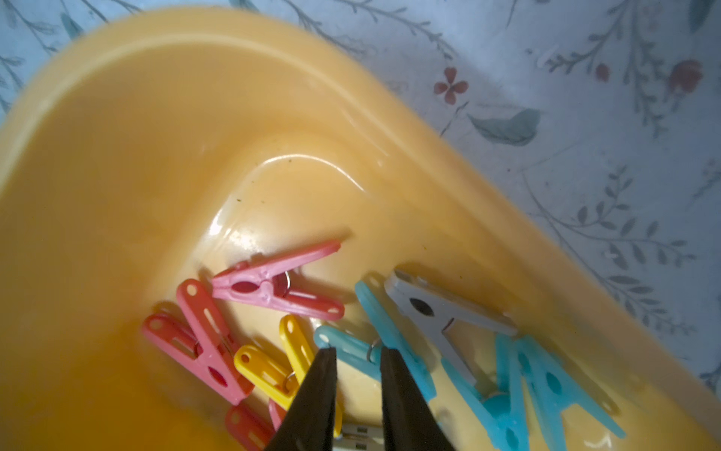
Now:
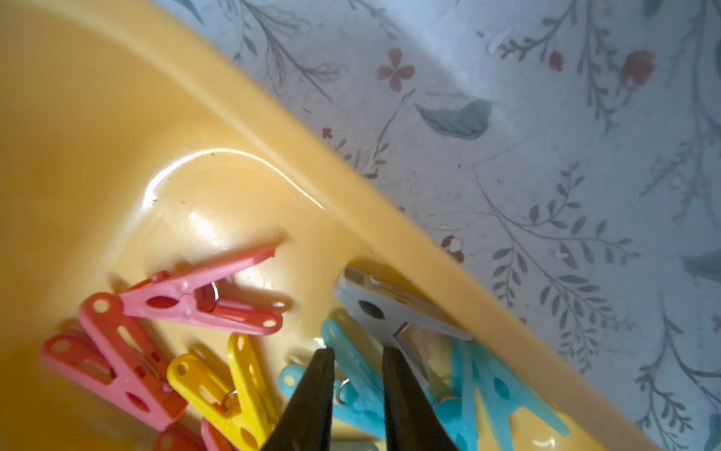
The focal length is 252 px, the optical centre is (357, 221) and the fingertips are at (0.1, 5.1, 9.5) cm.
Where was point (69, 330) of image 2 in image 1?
[161, 311]
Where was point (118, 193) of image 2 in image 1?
[211, 194]
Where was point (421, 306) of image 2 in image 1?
[465, 304]
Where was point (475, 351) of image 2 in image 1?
[526, 345]
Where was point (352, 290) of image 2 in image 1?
[403, 288]
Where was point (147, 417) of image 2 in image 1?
[225, 391]
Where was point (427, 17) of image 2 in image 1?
[480, 39]
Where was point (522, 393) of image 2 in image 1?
[573, 389]
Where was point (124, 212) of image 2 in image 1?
[214, 210]
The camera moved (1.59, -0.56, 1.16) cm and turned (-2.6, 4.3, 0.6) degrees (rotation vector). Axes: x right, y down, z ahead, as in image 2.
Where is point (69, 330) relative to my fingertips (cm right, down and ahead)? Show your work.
Same point in image 1: (161, 311)
Lens distortion: small
Without the rotation = (161, 311) rotated by (2.6, -4.3, -0.6) degrees = (133, 306)
Shift in x = 133 - 69 = 64 px
Pixels from centre = 133 - 357 = -224 px
Depth = (focal length * move right - pixels from centre * move ahead) / shift = (252 * 1.59 - (-224) * 1.16) / 64 = (400.68 - (-259.84)) / 64 = 660.52 / 64 = 10.3 cm
Right of the camera: about -11.8 cm
Down from the camera: about 4.2 cm
Offset = (right, down, depth) - fingertips = (-11.8, 4.2, 10.3) - (0.1, 5.1, 9.5) = (-11.9, -0.9, 0.8) cm
Between the fingers? no
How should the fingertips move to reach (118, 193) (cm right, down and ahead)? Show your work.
Same point in image 1: (211, 194)
Lens distortion: small
Without the rotation = (211, 194) rotated by (2.6, -4.3, -0.6) degrees = (183, 182)
Shift in x = 183 - 118 = 65 px
Pixels from centre = 183 - 357 = -174 px
Depth = (focal length * move right - pixels from centre * move ahead) / shift = (252 * 1.59 - (-174) * 1.16) / 65 = (400.68 - (-201.84)) / 65 = 602.52 / 65 = 9.3 cm
Right of the camera = (x - centre x) * depth / focal length = (118 - 357) * 9.3 / 252 = -8.8 cm
Down from the camera = (y - centre y) * depth / focal length = (193 - 221) * 9.3 / 252 = -1.0 cm
Offset = (right, down, depth) - fingertips = (-8.8, -1.0, 9.3) - (0.1, 5.1, 9.5) = (-8.9, -6.1, -0.2) cm
Between the fingers? no
